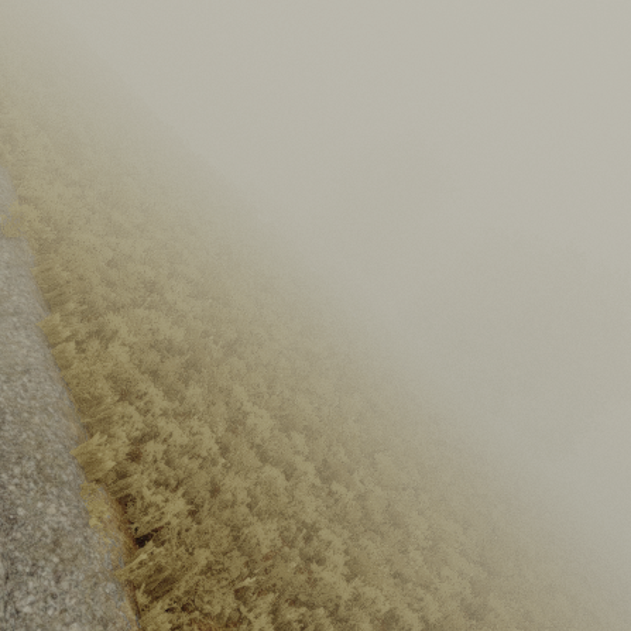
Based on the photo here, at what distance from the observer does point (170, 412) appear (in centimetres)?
678

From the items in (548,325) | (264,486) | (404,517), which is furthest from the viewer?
(548,325)

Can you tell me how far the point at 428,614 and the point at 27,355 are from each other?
7.67 m

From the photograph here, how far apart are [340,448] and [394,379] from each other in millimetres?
15343

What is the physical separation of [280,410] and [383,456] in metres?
4.54

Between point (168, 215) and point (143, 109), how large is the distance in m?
24.4

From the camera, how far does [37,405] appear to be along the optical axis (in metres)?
4.46

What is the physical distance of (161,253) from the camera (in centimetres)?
1155

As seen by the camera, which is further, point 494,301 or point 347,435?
point 494,301

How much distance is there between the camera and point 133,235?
11043 millimetres

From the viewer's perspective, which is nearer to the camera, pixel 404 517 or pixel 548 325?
pixel 404 517

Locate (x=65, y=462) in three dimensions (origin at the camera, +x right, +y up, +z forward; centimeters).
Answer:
(-249, -146, 424)

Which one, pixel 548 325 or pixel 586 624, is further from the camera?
pixel 548 325

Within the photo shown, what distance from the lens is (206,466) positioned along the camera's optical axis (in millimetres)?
6510

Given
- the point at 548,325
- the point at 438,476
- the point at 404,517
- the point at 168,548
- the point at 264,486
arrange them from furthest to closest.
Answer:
the point at 548,325 > the point at 438,476 > the point at 404,517 > the point at 264,486 > the point at 168,548

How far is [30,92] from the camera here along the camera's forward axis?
13415mm

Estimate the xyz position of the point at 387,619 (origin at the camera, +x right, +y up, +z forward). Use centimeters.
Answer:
(114, -497, 757)

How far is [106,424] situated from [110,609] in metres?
2.30

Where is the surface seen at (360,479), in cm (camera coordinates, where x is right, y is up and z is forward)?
(101, -387, 1087)

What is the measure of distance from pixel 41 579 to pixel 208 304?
8515mm

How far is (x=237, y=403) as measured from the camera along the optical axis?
828 cm
